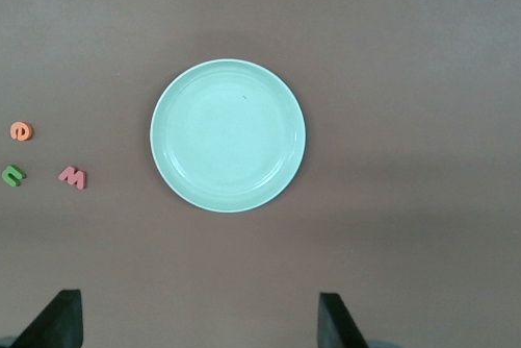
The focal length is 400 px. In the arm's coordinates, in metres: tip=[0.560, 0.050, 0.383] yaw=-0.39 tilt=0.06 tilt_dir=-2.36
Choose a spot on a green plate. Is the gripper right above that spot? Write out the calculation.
Green plate: at (228, 135)
Where the gripper would land: (225, 151)
Offset right in the picture ≈ 0.004 m
Offset up in the picture ≈ 0.020 m
Picture right, in the arm's axes = (cos(yaw), sin(yaw)) = (cos(-0.39), sin(-0.39)) = (0.925, -0.380)
Picture up, in the arm's axes = (-sin(yaw), cos(yaw)) = (0.380, 0.925)
Move = offset right · picture right + offset up · picture up = 0.004 · (0.925, -0.380) + 0.020 · (0.380, 0.925) = (0.011, 0.017) m
Target = tip + move = (0.560, 0.050) + (0.011, 0.017) = (0.571, 0.067) m
Length of the move = √(0.011² + 0.017²) = 0.02025 m
Lined up (within 0.02 m)? 0.02025 ≥ 0.02, so no
